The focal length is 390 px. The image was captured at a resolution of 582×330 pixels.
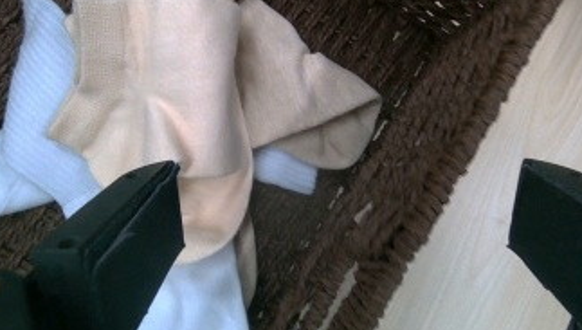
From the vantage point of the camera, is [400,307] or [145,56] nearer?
[145,56]

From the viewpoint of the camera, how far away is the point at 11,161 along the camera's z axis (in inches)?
7.56

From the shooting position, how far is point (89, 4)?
6.54 inches

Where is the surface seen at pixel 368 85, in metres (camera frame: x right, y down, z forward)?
(0.044, -0.045, 0.217)

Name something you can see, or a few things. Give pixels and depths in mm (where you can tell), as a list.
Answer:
- beige socks [186,91]: 172 mm
- woven basket floor [314,235]

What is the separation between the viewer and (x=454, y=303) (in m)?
0.237

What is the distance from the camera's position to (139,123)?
190mm

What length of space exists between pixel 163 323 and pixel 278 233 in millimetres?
73

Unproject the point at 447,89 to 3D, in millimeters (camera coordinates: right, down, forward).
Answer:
(71, -34, 172)

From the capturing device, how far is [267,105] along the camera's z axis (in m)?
0.210

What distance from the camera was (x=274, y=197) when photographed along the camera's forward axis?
0.227 metres

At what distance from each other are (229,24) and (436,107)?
0.100 m

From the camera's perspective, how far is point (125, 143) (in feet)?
0.632

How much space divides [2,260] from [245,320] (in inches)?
5.17

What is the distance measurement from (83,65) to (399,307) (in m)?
0.211

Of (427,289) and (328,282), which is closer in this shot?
(328,282)

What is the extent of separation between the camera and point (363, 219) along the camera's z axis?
16.6 cm

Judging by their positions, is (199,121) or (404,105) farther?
(404,105)
